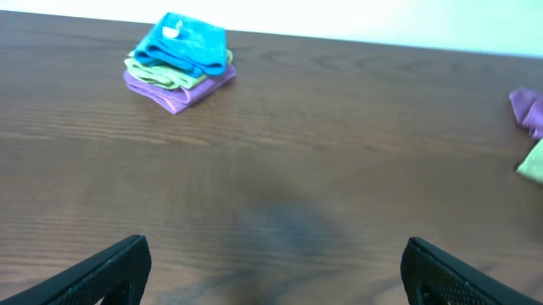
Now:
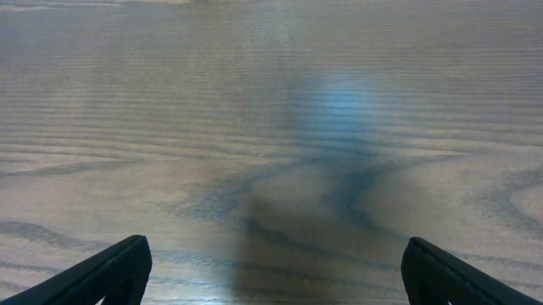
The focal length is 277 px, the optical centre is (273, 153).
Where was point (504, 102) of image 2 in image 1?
[370, 230]
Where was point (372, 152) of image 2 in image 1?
[287, 266]
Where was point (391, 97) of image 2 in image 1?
[302, 224]
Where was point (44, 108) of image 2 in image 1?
[37, 225]
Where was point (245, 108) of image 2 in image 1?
[202, 230]
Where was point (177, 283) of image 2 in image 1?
out of view
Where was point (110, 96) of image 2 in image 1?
[97, 216]
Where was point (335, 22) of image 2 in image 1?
[268, 167]
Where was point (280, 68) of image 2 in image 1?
[228, 200]
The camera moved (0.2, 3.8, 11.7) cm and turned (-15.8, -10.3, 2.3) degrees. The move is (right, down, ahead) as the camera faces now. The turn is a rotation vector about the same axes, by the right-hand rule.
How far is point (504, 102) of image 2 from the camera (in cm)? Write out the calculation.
Same point in image 1: (370, 230)
Lens distortion: small
With the camera's turn undone = (370, 230) rotated by (15.8, 10.3, -2.3) degrees = (427, 149)
Shift in x = 427 − 504 = -77 px
Pixels from centre = 427 − 273 = 154 px
Depth = (focal length × move right − pixels from centre × move ahead) / shift = (277 × 0.2 − 154 × 11.7) / (-77) = (55.4 − 1801.8) / (-77) = -1746.4 / (-77) = 22.7 cm
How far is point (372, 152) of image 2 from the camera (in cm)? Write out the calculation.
Same point in image 1: (287, 266)
Lens distortion: small
With the camera's turn undone = (287, 266) rotated by (15.8, 10.3, -2.3) degrees = (338, 184)
Shift in x = 338 − 372 = -34 px
Pixels from centre = 338 − 273 = 65 px
Depth = (focal length × move right − pixels from centre × move ahead) / shift = (277 × 0.2 − 65 × 11.7) / (-34) = (55.4 − 760.5) / (-34) = -705.1 / (-34) = 20.7 cm
